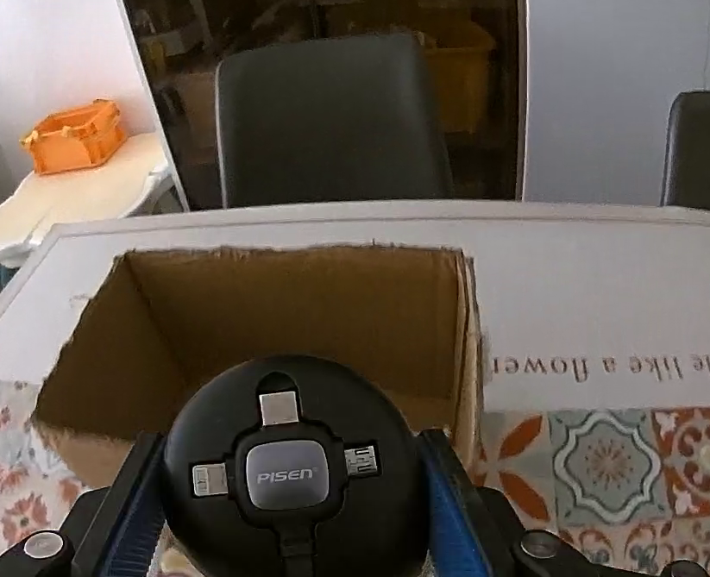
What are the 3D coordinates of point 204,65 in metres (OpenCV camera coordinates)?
(-0.342, -0.530, 1.139)

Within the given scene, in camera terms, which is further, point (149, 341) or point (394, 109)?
point (394, 109)

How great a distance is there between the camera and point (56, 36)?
1.37 m

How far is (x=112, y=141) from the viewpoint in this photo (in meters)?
1.47

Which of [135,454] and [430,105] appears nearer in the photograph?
[135,454]

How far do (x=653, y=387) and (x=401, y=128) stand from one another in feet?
2.05

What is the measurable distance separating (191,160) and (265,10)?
0.44 metres

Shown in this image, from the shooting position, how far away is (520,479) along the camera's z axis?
0.35 meters

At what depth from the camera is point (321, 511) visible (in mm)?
93

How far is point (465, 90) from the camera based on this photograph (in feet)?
3.74

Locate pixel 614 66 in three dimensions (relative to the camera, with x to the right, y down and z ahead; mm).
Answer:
(508, -422, 872)

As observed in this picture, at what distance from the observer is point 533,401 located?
0.40 meters

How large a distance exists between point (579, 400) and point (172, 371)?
33.2 centimetres

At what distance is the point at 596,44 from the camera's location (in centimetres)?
85.2

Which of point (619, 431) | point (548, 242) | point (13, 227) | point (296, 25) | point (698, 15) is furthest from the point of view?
point (13, 227)

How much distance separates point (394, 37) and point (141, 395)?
0.73m

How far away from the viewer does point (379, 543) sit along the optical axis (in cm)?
9.5

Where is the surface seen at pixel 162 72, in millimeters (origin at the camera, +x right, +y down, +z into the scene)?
(-443, -521, 1131)

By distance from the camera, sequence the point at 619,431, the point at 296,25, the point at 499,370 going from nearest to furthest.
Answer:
the point at 619,431 → the point at 499,370 → the point at 296,25

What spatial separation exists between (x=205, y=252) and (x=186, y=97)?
39.95 inches

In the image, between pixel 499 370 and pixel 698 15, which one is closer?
pixel 499 370

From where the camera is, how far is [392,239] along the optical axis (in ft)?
1.91
